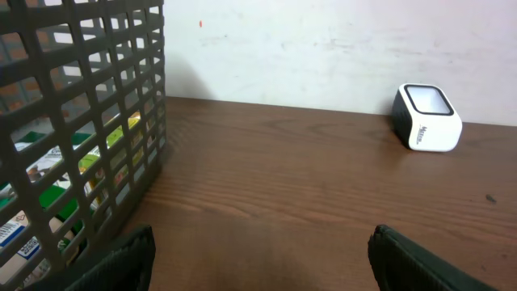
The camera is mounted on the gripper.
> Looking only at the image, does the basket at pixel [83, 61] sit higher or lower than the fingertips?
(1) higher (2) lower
1
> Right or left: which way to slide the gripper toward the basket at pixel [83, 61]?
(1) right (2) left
2
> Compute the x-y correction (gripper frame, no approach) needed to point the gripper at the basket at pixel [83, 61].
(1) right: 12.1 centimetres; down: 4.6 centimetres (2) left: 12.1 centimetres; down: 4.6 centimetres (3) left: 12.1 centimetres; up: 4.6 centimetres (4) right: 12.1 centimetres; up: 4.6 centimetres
3
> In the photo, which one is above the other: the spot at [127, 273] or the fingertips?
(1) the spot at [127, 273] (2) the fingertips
2
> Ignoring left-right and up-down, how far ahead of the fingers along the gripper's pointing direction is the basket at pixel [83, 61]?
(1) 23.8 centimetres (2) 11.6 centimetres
2
